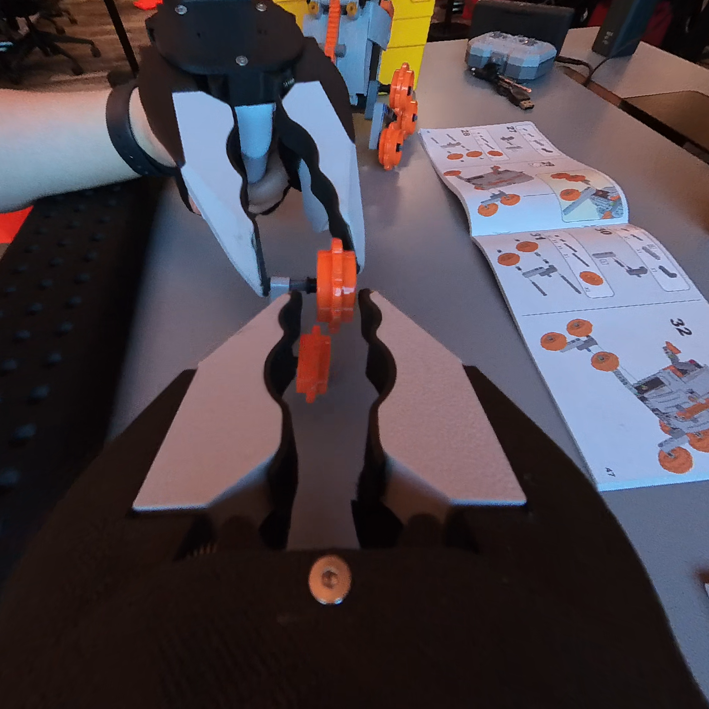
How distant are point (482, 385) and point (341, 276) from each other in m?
0.070

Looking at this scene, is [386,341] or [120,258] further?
[120,258]

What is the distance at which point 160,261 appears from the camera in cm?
26.5

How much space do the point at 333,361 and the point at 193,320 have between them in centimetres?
9.8

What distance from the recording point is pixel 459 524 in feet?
0.218

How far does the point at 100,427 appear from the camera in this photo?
0.611 feet

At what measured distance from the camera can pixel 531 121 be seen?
15.44 inches

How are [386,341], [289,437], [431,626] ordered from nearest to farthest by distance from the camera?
[431,626] < [289,437] < [386,341]

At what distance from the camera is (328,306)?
0.143m

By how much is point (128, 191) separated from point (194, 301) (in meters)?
0.130

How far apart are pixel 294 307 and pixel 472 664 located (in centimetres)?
10.0

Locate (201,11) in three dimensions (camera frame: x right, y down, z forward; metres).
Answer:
(-0.076, -0.171, 0.164)

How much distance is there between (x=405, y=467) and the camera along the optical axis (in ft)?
0.235

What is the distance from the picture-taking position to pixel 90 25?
304.9cm

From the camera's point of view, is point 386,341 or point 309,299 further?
point 309,299

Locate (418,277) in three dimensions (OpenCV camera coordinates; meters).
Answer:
(0.045, -0.057, 0.258)

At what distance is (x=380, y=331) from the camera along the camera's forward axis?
108 mm

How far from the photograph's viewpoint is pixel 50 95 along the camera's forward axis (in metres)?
0.242

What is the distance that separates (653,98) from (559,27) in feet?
0.491

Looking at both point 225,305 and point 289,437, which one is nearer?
point 289,437

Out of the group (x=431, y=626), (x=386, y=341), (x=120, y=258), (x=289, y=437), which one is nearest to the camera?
(x=431, y=626)

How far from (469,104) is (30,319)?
1.578 ft

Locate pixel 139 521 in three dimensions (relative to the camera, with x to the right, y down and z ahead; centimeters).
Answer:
(-3.6, 2.8, 6.2)
